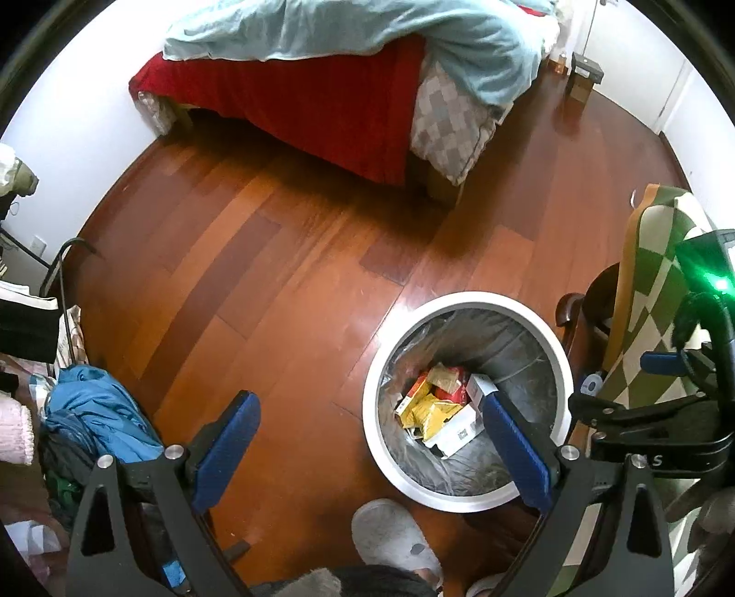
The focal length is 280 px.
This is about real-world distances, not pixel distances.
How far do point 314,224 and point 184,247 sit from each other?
17.09 inches

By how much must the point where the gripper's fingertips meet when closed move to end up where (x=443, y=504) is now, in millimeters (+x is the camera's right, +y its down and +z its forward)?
(78, 170, 111)

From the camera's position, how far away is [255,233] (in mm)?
713

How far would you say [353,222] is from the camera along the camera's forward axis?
698mm

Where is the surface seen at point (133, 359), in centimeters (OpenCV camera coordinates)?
(-69.8, 14.1, 60.7)

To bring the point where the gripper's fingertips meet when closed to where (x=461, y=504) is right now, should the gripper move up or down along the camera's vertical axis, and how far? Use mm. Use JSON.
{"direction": "down", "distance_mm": 172}

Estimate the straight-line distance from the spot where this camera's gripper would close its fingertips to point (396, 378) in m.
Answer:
0.24

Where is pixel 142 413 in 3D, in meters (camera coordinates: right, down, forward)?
(-0.628, 0.280, 0.552)

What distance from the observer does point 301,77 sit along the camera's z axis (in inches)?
17.81

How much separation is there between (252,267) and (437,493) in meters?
0.64

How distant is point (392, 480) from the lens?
0.25 m

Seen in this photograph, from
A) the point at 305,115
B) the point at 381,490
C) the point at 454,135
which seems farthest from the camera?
the point at 305,115

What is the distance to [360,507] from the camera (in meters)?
0.47

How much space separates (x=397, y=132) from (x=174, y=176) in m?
0.97

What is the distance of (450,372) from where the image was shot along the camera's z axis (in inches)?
18.67

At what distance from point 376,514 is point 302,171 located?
91.2cm

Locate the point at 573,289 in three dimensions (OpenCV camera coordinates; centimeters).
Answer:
(53.2, -5.8, 59.9)

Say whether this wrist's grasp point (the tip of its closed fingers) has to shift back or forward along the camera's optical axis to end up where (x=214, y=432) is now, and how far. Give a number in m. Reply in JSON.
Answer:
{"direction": "back", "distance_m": 0.051}

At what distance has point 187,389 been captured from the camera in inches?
22.60

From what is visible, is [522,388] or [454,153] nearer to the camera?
[522,388]

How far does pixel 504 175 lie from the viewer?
0.74 m

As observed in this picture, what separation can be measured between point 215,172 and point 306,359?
785 mm

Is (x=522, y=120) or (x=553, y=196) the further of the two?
(x=522, y=120)

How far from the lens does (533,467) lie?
0.07 meters

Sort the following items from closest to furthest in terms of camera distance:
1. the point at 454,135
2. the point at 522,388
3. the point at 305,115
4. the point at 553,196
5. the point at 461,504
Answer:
the point at 461,504 → the point at 522,388 → the point at 454,135 → the point at 305,115 → the point at 553,196

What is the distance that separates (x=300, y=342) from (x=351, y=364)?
124 mm
